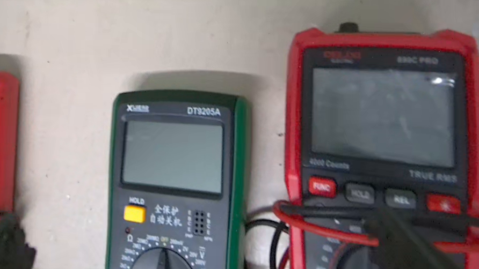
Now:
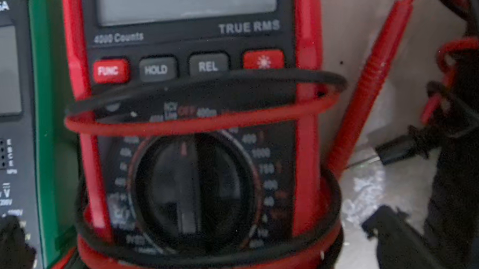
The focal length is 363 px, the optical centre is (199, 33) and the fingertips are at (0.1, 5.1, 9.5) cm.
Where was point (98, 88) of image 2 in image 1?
[309, 196]
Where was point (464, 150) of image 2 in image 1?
out of view
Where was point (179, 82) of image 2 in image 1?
[378, 207]
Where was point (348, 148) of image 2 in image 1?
out of view
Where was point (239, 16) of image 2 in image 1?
[425, 166]
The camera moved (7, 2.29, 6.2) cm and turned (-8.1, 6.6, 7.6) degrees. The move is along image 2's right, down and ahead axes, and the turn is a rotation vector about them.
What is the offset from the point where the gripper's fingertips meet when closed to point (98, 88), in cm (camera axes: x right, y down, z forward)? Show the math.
Same point in image 1: (309, 196)
Lens distortion: small
Without the rotation = (309, 196) rotated by (8.1, -6.6, -7.6) degrees = (276, 122)
Shift in x = 276 - 98 = 178 px
Pixels from centre = 276 - 199 = 77 px
Depth = (focal length * move right - pixels from centre * move ahead) / shift = (363 * 7 - 77 * 6.2) / 178 = (2541 - 477.4) / 178 = 2063.6 / 178 = 11.6 cm
Right of the camera ~ -3.2 cm
Down from the camera ~ 1.6 cm
Offset = (right, down, depth) - fingertips = (-3.2, 1.6, 11.6) - (0.1, 5.1, 9.5) = (-3.3, -3.5, 2.1) cm
Between the fingers? no
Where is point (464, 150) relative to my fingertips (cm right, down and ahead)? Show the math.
Same point in image 1: out of view, so can't triangulate
Depth ~ 11.0 cm
Right of the camera ~ 8.1 cm
Down from the camera ~ 3.3 cm
Offset = (right, down, depth) - fingertips = (8.1, 3.3, 11.0) - (0.1, 5.1, 9.5) = (8.0, -1.8, 1.5) cm
Between the fingers? no
